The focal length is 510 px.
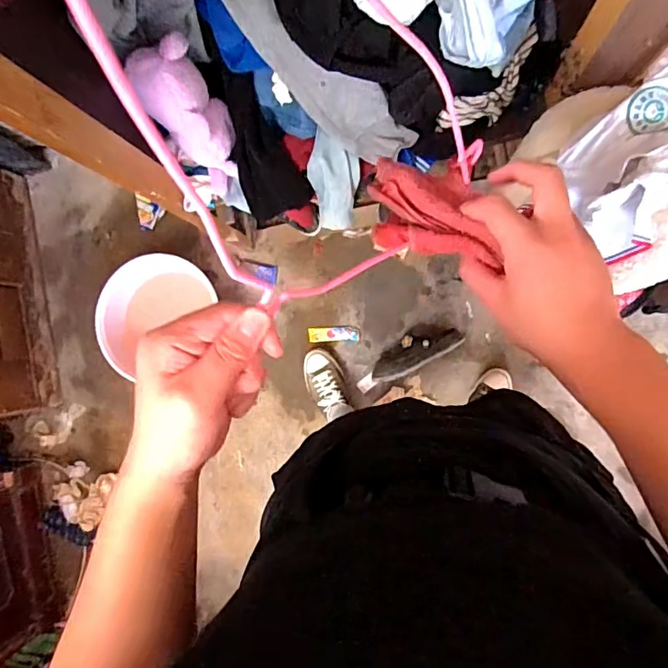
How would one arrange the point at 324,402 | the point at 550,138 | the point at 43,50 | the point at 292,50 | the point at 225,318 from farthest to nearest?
the point at 324,402
the point at 292,50
the point at 550,138
the point at 43,50
the point at 225,318

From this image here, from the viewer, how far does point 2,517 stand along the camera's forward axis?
4.777ft

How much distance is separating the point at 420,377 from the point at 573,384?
42.31 inches

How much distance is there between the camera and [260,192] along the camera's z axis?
1.005m

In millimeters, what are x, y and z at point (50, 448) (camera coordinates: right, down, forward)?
(-906, 366, 1621)

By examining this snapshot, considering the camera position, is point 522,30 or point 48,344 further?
point 48,344

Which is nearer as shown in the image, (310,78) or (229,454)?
(310,78)

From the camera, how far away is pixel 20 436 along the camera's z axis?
1582 millimetres

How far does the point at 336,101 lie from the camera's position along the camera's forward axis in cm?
86.0

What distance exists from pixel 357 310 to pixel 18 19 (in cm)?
101.3

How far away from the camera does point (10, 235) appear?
1502mm

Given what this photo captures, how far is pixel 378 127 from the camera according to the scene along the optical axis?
87.8cm

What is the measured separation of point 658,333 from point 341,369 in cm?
83.4

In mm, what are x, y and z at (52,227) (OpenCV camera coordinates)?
(-885, -333, 1592)

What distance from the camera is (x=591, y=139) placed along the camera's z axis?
0.648 m

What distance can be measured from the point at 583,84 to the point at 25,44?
0.729 m

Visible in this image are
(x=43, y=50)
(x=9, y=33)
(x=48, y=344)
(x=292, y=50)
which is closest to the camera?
(x=9, y=33)

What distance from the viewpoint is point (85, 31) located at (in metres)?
0.158

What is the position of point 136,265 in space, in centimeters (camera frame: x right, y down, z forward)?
(-54.7, -18.8, 140.5)

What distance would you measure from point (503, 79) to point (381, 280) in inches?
26.27

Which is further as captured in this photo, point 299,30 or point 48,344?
point 48,344

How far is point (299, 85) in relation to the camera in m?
0.855

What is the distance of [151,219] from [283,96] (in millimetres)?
813
